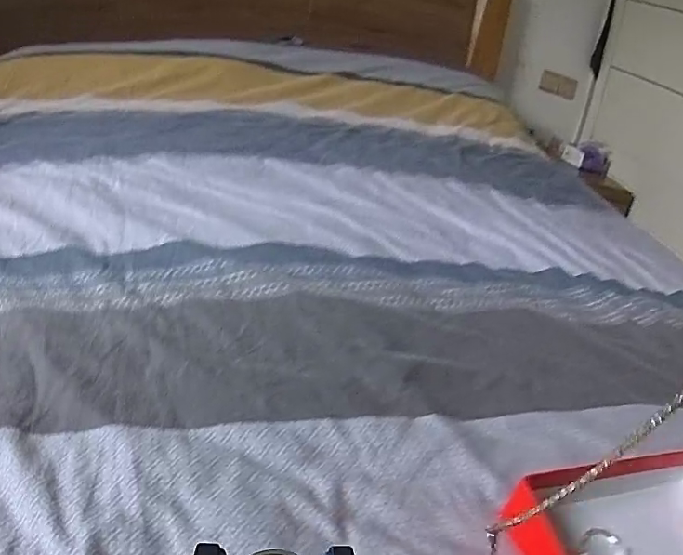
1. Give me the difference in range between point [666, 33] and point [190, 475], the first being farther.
1.37 m.
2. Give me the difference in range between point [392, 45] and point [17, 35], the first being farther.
0.35 m.
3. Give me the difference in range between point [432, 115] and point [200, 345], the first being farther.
0.98 m.
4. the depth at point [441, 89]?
1.53 m.
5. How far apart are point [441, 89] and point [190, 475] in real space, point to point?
1.43 m.
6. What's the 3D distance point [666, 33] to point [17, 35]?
2.09 m.
